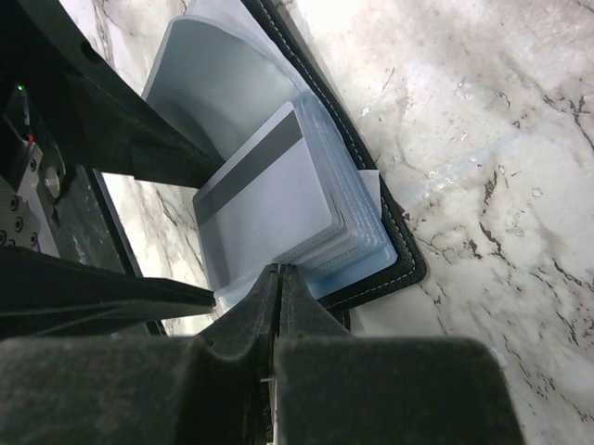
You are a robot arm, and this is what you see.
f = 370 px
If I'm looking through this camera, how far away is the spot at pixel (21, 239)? Around 14.8 centimeters
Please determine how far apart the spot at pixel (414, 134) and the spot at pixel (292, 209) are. Around 5.2 centimeters
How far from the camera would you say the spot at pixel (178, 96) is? Around 15.8 centimeters
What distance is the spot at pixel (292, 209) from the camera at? Around 14.0 centimeters
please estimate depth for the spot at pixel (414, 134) Around 12.8 centimeters
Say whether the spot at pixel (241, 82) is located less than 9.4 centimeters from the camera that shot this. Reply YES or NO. NO
